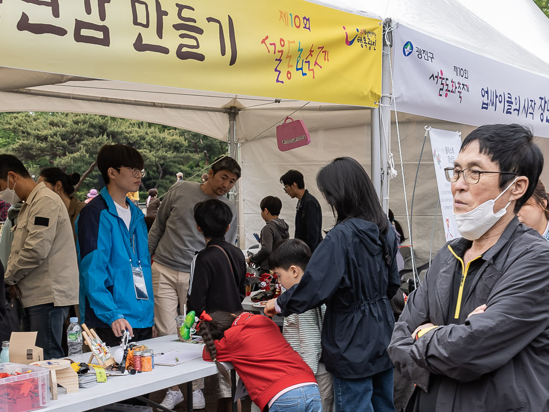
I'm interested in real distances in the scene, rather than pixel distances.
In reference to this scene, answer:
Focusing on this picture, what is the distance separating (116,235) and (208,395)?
201cm

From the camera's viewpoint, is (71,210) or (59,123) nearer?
(71,210)

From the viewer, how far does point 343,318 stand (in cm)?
390

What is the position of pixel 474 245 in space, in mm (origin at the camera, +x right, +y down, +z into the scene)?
(524, 101, 1999)

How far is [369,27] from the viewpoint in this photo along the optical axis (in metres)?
4.71

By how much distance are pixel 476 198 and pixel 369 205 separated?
205 centimetres

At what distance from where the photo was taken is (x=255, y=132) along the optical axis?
30.8ft

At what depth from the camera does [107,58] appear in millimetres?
3419

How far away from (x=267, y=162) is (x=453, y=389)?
7812 mm

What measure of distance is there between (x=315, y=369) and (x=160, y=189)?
33.2 metres

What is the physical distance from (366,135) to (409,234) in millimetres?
2747

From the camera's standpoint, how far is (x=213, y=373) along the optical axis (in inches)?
172

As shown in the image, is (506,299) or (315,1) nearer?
(506,299)

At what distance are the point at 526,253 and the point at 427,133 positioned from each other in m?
3.68

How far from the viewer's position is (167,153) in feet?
122

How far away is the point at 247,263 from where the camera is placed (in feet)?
23.9

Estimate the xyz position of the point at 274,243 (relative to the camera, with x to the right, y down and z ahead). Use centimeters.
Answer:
(2, 37, 764)

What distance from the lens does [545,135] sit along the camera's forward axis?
22.0 feet

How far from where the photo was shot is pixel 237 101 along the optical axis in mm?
7951

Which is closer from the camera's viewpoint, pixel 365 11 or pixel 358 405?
pixel 358 405

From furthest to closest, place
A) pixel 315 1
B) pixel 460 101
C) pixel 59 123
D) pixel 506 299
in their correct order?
pixel 59 123
pixel 460 101
pixel 315 1
pixel 506 299

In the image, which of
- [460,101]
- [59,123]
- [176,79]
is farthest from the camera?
[59,123]

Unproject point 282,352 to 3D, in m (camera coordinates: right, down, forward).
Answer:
(0.04, 0.74, 3.95)
